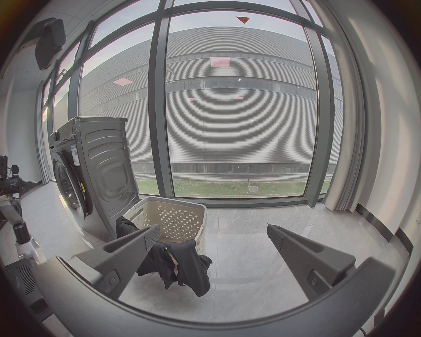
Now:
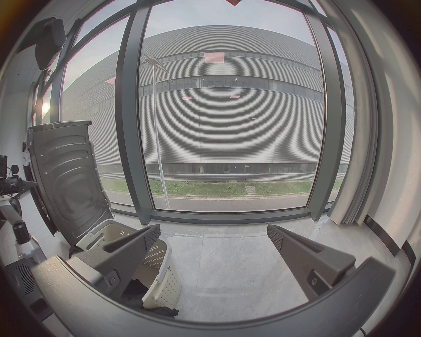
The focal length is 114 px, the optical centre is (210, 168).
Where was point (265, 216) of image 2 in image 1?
[267, 201]
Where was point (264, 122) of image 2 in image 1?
[266, 124]
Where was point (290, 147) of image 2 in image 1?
[287, 145]
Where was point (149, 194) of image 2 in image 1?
[171, 183]
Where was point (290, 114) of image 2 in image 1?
[288, 118]
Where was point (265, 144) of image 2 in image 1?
[268, 142]
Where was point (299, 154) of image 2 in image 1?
[295, 150]
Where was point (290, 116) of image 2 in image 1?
[288, 120]
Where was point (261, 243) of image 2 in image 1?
[266, 221]
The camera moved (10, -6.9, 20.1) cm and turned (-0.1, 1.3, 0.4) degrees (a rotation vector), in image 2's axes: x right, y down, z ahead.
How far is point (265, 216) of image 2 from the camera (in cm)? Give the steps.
Same point in image 1: (267, 201)
Lens distortion: too large to triangulate
Depth ≈ 83.1 cm
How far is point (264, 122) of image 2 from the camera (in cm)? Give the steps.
Same point in image 1: (266, 124)
Lens distortion: too large to triangulate
Depth ≈ 67.1 cm
